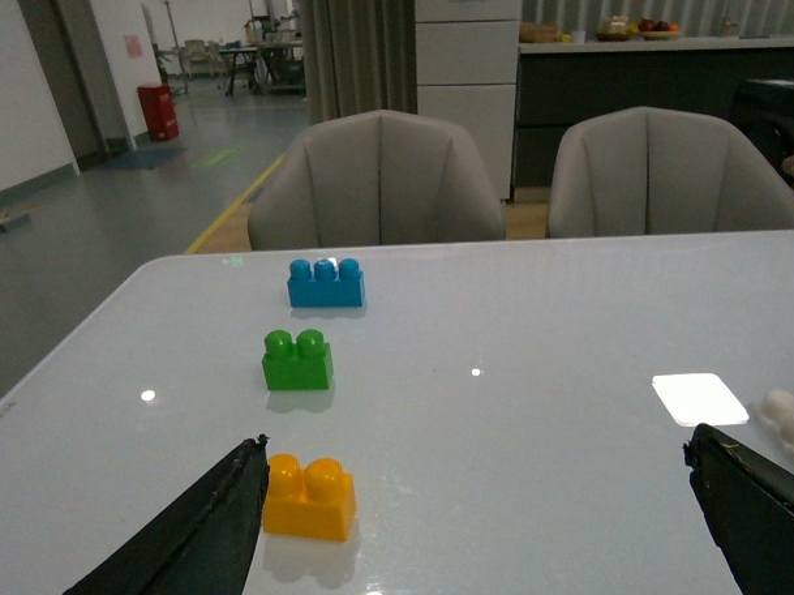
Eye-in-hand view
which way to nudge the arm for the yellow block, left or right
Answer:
left
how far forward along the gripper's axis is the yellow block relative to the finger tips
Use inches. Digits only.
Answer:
7.0
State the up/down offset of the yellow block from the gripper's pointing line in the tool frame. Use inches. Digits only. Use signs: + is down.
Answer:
8.7
